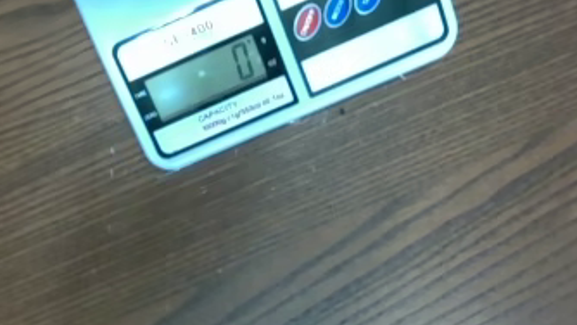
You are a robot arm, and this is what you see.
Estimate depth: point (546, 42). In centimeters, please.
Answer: 28.6
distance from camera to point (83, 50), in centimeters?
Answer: 26.0
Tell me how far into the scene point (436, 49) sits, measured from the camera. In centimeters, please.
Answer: 26.5
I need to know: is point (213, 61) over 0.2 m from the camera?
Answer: yes
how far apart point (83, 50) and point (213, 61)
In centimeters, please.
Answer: 6.5
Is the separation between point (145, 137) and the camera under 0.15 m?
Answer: no
